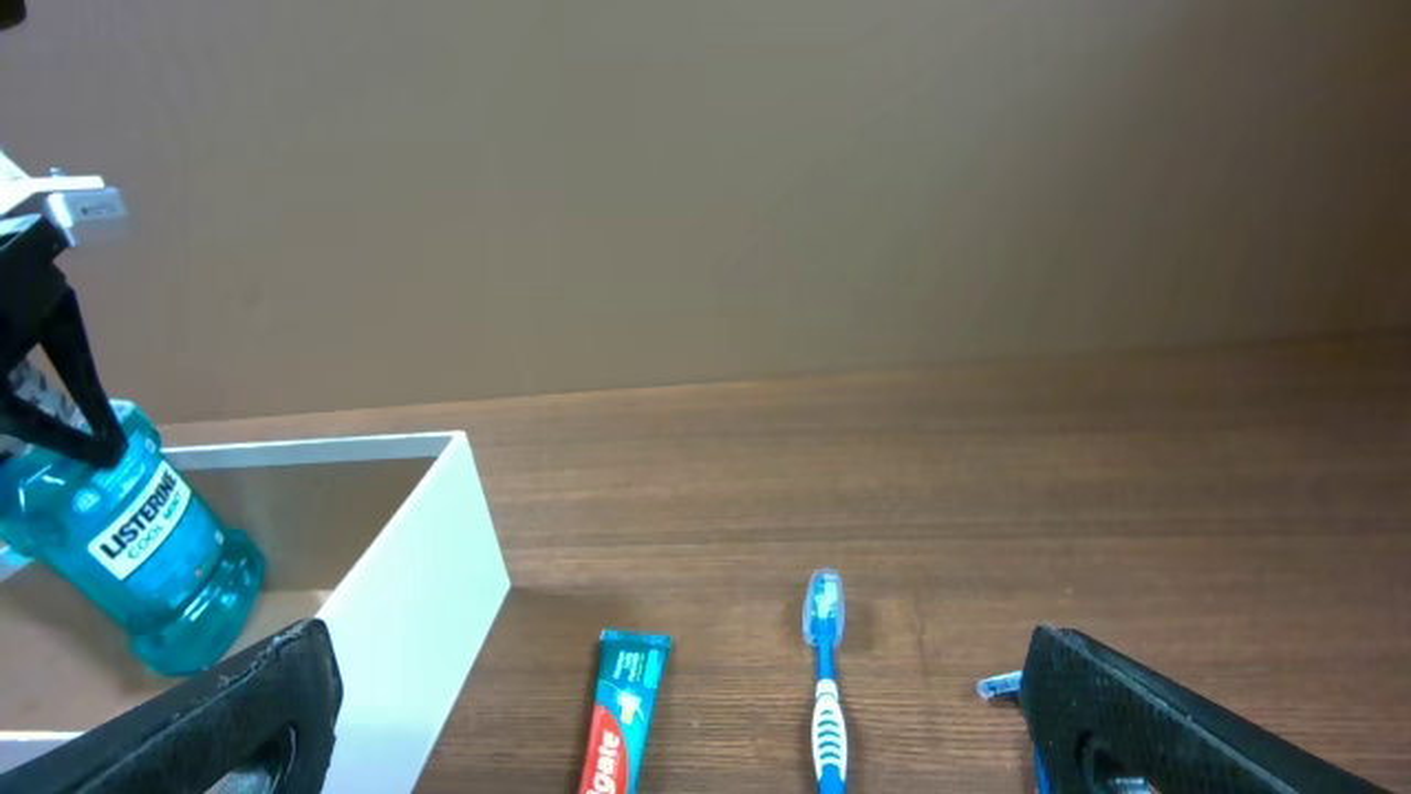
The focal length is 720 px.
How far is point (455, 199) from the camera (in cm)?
57.4
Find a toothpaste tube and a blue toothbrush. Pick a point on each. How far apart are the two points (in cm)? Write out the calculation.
Toothpaste tube: pixel (633, 651), depth ≈ 33.6 cm
Blue toothbrush: pixel (825, 585), depth ≈ 34.4 cm
Offset across the image ≈ 9.6 cm
Depth offset = 34.4 - 33.6 = 0.8 cm
Total distance = √(offset across the image² + depth offset²) = √(9.6² + 0.8²) = 9.6 cm
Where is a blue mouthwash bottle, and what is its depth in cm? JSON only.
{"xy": [120, 526], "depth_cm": 31.5}
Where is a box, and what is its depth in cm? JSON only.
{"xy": [360, 510], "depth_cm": 38.7}
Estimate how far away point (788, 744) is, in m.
0.295
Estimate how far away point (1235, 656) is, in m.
0.307
